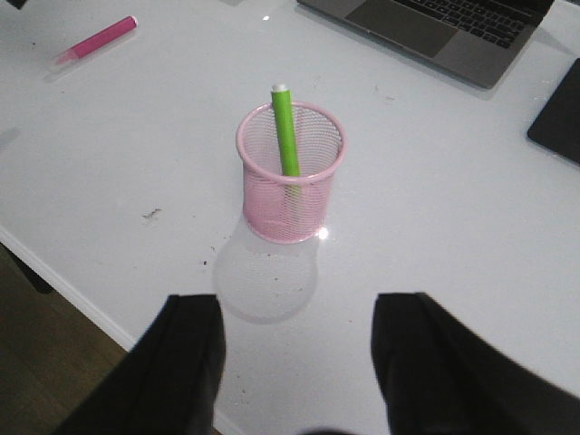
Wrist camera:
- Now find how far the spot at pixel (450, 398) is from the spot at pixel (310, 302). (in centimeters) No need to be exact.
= 31
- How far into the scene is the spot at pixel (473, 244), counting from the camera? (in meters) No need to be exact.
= 0.43
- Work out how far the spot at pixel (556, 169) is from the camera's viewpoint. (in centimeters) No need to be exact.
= 50
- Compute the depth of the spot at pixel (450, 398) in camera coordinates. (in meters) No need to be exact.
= 0.08
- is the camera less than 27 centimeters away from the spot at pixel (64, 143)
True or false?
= False
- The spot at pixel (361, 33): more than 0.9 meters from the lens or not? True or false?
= False
